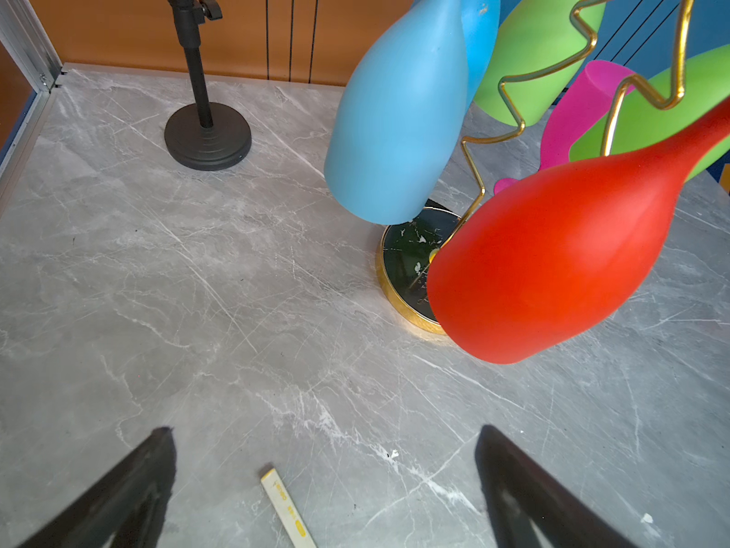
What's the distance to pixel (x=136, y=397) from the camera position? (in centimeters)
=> The estimated depth of pixel (x=136, y=397) from the camera is 25 centimetres.
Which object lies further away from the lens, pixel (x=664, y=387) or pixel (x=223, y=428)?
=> Comparing pixel (x=664, y=387) with pixel (x=223, y=428), the object at greater depth is pixel (x=664, y=387).
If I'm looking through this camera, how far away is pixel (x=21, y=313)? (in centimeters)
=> Measured from the camera, pixel (x=21, y=313) is 25 centimetres away.
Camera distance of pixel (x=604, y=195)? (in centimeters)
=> The estimated depth of pixel (x=604, y=195) from the camera is 13 centimetres.
